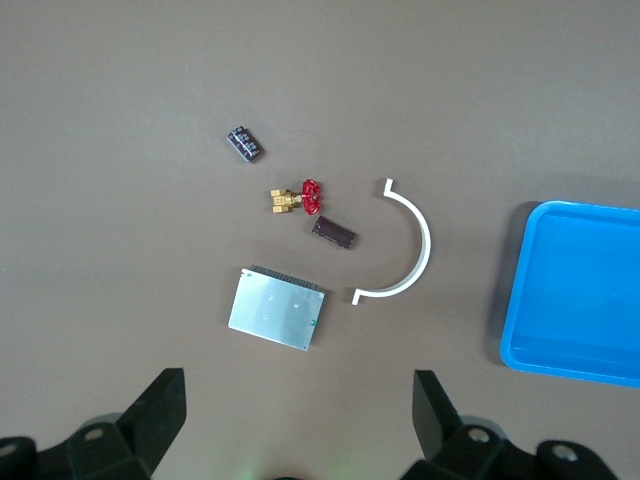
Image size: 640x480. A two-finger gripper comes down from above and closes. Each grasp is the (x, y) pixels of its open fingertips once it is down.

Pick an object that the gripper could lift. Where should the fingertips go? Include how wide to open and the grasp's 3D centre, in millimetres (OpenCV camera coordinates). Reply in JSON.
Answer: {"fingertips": [[234, 155], [258, 135]], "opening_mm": 48, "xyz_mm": [-115, -149, 583]}

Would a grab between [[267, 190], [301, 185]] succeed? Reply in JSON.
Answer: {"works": false, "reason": "finger_hits_object"}

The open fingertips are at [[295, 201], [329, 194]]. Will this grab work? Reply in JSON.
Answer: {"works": true}

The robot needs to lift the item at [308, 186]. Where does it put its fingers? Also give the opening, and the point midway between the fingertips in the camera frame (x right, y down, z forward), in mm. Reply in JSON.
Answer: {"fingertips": [[297, 198], [325, 194]], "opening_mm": 43, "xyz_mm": [-17, -71, 582]}

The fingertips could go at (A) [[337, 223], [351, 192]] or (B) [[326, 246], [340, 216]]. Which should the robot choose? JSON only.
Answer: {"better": "B", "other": "finger_hits_object"}

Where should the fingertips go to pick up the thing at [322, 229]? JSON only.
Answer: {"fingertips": [[327, 244], [340, 218]]}

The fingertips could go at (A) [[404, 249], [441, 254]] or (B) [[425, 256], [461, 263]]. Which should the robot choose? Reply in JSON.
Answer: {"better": "A", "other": "finger_hits_object"}

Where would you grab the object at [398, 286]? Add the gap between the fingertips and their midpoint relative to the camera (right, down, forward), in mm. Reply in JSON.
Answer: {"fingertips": [[412, 252], [432, 258]], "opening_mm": 31, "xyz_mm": [152, 17, 595]}

